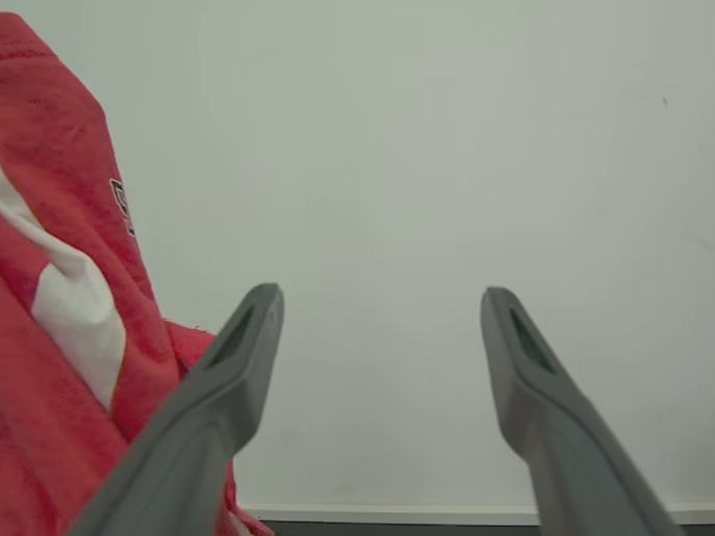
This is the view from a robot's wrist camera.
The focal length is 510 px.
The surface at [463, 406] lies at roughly 72.3 cm from the camera.
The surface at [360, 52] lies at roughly 62.9 cm from the camera.
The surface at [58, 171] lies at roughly 22.2 cm from the camera.
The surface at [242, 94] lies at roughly 70.2 cm from the camera.
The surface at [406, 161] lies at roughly 65.0 cm from the camera.
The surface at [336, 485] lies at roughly 84.9 cm from the camera.
